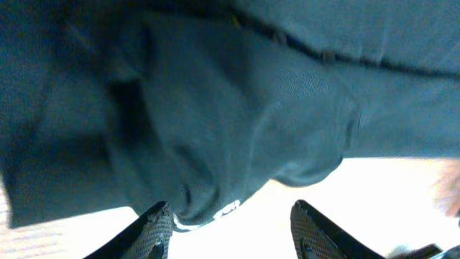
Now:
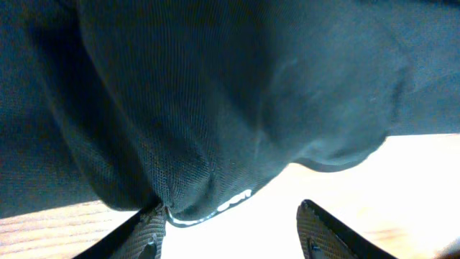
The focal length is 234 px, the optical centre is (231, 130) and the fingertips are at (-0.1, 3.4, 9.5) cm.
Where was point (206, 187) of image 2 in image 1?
[212, 197]
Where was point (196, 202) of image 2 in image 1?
[202, 209]
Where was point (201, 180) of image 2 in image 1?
[210, 191]
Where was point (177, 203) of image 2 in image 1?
[189, 210]
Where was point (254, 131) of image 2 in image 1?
[248, 155]
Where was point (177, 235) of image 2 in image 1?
[181, 239]
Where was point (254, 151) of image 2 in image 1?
[246, 170]
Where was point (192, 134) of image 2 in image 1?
[207, 157]
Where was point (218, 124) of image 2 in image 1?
[225, 150]
